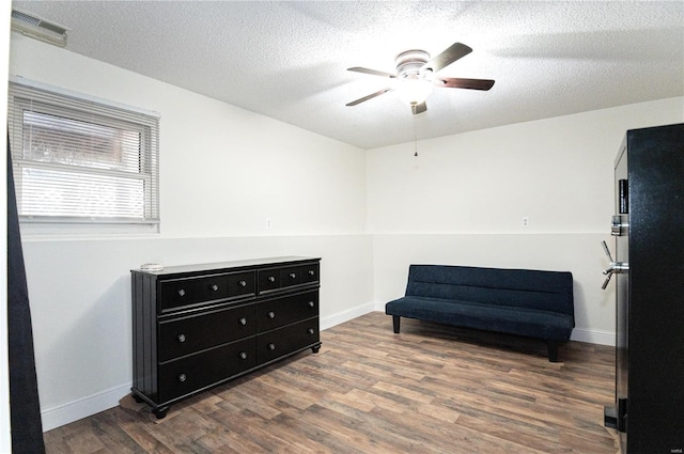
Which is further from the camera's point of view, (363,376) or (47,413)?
(363,376)

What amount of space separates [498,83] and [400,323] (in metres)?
2.83

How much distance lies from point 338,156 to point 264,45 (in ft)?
8.36

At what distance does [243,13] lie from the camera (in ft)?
6.43

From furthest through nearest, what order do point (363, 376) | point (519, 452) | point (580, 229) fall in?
point (580, 229)
point (363, 376)
point (519, 452)

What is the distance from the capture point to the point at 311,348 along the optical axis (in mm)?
3459

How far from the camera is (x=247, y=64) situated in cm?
255

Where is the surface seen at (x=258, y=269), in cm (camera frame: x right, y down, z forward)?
(-71, 36, 295)

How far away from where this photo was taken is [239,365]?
275cm

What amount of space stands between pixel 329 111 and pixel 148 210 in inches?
76.6

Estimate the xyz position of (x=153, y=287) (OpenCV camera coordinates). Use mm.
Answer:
(-1245, 402, 2301)

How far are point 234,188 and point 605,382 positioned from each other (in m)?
3.55

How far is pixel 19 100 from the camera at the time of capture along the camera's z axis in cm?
214

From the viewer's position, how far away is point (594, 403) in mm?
2395

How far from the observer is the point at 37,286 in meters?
2.16

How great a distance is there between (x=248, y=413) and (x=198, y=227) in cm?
159

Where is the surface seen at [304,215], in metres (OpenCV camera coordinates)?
(-0.46, -0.14, 4.22)

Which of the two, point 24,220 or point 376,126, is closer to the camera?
point 24,220

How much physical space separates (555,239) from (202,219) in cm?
370

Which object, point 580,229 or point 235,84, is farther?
point 580,229

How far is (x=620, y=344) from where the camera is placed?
5.86ft

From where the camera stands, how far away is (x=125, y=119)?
102 inches

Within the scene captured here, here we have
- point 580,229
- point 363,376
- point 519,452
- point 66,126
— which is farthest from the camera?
point 580,229
